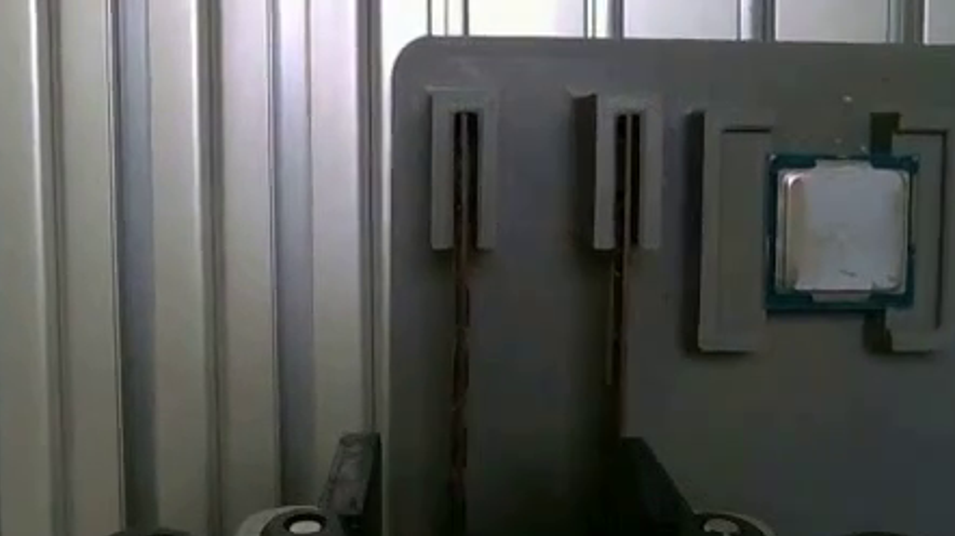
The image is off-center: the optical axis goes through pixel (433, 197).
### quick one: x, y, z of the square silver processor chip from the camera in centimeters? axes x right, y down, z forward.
(9.6, 0.4, 19.9)

